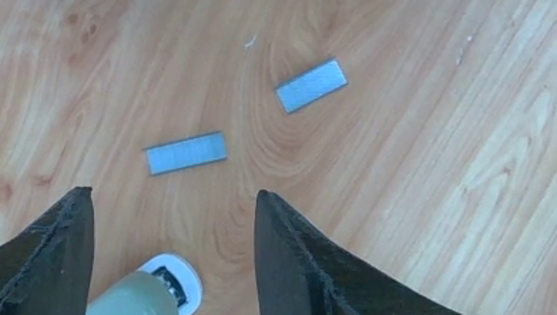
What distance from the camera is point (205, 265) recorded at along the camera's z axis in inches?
10.94

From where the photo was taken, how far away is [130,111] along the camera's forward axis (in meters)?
0.277

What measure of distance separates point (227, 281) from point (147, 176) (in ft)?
0.195

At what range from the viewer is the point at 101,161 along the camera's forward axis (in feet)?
0.916

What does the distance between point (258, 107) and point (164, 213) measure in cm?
6.4

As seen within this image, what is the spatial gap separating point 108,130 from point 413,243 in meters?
0.143

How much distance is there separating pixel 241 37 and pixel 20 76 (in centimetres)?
10.8

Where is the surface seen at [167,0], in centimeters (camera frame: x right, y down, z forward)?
(-5.1, -7.2, 27.4)

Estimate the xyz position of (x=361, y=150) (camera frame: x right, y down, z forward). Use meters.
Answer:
(0.034, -0.003, 0.272)

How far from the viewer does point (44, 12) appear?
0.913 feet

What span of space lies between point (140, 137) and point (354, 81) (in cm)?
9.8

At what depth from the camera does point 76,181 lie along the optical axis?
0.919 feet

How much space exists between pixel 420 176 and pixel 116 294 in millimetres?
134

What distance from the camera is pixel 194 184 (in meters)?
0.277

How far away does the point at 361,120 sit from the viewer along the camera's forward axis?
271 millimetres

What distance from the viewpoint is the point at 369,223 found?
273 millimetres

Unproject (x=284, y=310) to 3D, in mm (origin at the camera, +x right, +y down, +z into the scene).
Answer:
(0, 27, 110)

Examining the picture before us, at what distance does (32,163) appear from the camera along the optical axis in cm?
28.1
